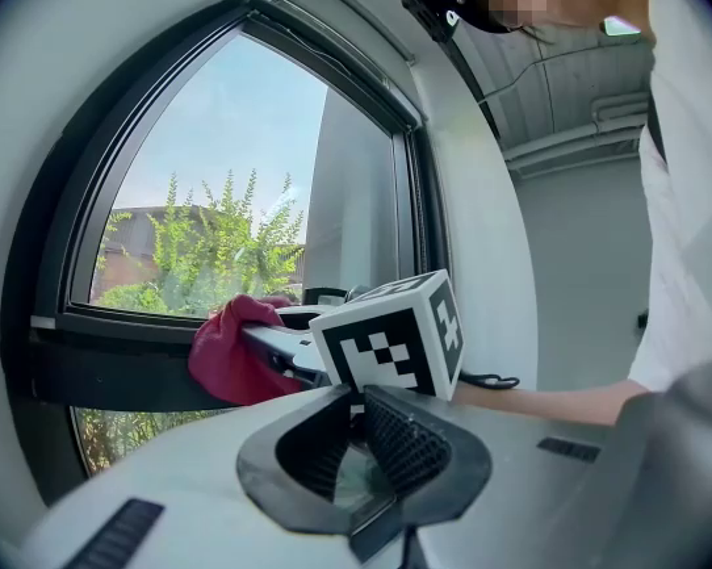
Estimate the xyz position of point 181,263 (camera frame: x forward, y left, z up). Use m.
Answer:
(1.904, 2.087, 0.259)

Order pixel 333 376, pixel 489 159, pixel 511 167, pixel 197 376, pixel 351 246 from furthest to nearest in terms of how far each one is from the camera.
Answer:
pixel 511 167
pixel 351 246
pixel 489 159
pixel 197 376
pixel 333 376

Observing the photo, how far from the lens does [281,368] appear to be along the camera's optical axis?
0.491ft

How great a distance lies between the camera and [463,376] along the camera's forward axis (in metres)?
0.129

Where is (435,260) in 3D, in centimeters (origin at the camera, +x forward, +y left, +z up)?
(55.4, -23.3, 7.0)

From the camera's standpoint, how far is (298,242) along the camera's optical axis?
2.441m

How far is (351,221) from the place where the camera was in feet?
3.069

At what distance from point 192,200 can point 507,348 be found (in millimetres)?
2991

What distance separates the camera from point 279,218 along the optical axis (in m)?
2.345

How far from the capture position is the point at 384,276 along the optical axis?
0.642m

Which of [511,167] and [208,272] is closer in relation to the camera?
[511,167]

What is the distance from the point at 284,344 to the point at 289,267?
2482 mm

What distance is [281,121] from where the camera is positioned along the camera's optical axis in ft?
5.821

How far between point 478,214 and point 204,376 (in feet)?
2.249

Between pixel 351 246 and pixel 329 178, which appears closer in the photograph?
pixel 351 246

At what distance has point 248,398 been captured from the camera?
165 millimetres

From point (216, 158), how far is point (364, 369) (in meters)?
2.798

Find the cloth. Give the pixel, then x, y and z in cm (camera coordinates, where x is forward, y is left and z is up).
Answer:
[233, 350], at (16.8, 11.9, -6.4)
